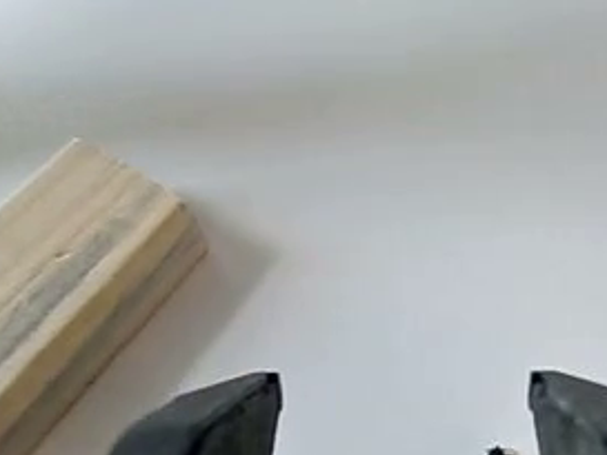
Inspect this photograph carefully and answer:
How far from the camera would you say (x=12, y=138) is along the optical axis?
8.89 inches

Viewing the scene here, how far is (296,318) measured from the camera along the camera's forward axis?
171 mm

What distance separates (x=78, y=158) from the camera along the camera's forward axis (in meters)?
0.209

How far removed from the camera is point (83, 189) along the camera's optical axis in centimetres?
19.9

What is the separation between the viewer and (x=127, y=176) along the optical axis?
20.1cm

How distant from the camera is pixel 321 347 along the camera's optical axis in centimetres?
16.4

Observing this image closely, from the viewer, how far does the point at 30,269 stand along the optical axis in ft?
0.597

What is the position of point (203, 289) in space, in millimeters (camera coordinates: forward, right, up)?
(180, -25, -16)

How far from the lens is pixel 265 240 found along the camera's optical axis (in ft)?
0.620

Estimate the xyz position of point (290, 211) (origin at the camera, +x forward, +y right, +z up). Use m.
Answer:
(0.195, -0.003, 0.004)

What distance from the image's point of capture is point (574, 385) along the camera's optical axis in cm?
8.5

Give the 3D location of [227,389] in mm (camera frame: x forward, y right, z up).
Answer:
(91, -10, -22)

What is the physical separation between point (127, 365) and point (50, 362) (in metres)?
0.016
